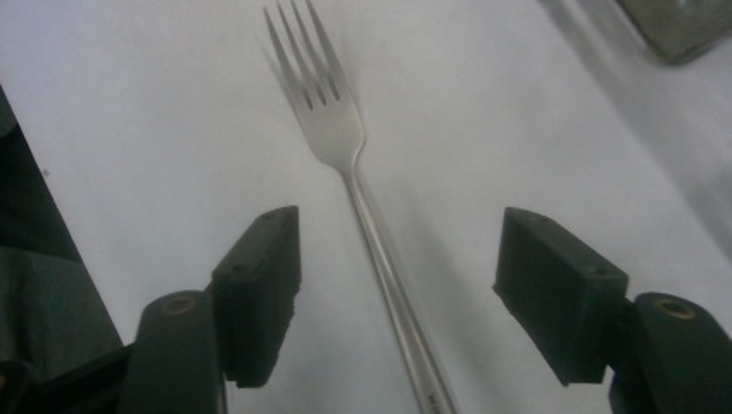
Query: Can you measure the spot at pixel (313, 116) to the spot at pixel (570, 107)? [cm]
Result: 10.5
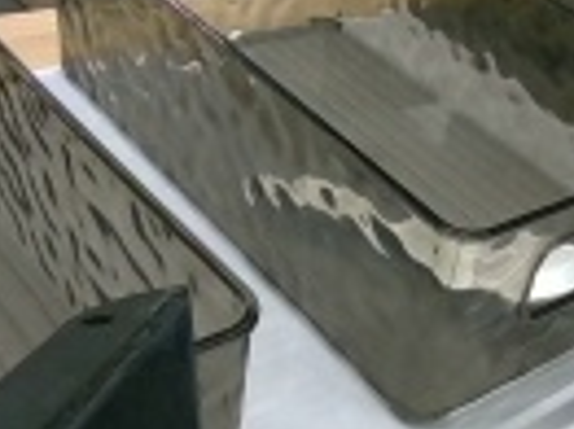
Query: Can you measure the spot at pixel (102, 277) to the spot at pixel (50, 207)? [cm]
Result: 3.4
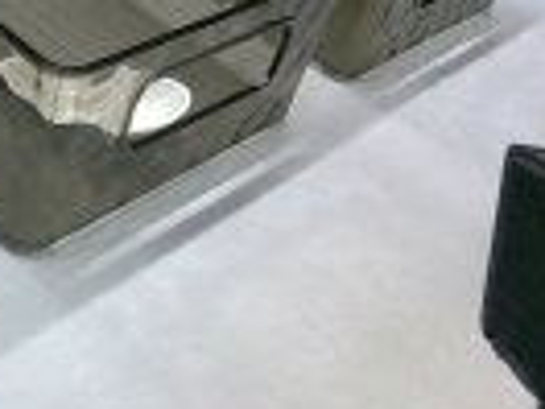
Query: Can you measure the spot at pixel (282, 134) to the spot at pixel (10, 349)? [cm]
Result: 16.3
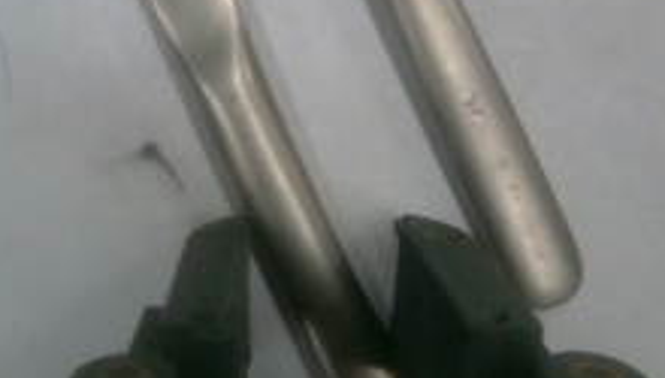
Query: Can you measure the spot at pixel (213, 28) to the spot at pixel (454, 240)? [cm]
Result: 5.0
